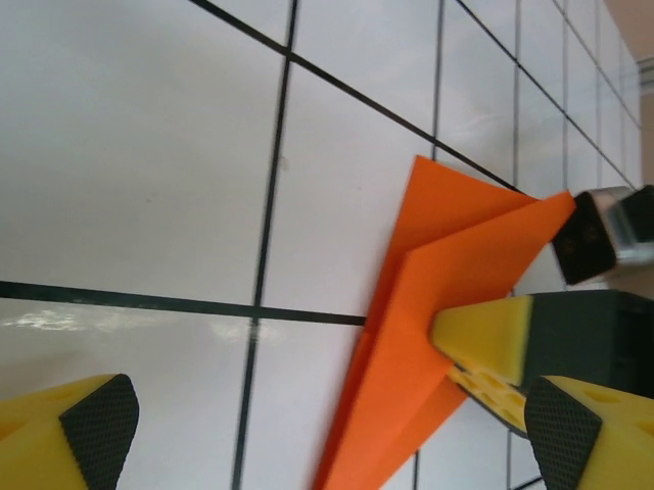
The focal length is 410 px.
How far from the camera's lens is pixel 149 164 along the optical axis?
120 millimetres

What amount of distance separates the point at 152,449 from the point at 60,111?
0.097 metres

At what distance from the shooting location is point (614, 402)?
2.97 inches

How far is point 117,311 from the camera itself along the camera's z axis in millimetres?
112

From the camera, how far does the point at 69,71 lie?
0.353 feet

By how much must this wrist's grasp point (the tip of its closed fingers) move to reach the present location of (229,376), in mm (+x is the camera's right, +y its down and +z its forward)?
(-33, 8, 40)

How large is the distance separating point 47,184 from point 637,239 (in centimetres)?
22.7

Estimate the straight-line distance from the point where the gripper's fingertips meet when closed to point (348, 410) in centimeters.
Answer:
8.0

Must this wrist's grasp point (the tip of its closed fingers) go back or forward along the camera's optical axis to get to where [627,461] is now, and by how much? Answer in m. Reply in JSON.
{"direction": "back", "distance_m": 0.030}

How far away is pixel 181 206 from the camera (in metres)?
0.126

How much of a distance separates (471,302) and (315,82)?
0.123 m

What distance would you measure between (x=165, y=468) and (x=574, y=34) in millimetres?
493

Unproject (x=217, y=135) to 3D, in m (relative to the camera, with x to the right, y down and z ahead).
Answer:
(-0.036, -0.038, 0.135)

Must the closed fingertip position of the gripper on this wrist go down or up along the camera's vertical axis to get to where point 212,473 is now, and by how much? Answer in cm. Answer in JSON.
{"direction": "down", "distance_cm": 3.8}

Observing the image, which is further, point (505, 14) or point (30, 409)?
point (505, 14)

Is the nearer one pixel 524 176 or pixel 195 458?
pixel 195 458

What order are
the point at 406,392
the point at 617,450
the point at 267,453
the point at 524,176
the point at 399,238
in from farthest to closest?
the point at 524,176, the point at 399,238, the point at 406,392, the point at 267,453, the point at 617,450

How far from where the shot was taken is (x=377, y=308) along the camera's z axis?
18.1 centimetres

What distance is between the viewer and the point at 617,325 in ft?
0.494

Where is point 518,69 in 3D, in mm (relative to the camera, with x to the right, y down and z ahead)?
(146, -134, 302)

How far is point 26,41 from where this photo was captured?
102 millimetres

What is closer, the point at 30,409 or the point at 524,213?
the point at 30,409

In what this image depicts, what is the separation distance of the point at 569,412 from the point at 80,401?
9.5cm

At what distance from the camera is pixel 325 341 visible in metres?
0.162

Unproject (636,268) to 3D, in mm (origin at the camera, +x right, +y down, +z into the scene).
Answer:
(148, 10, 191)

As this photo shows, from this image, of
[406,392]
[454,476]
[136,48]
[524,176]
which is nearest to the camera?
[136,48]

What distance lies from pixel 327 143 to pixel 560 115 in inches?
11.49
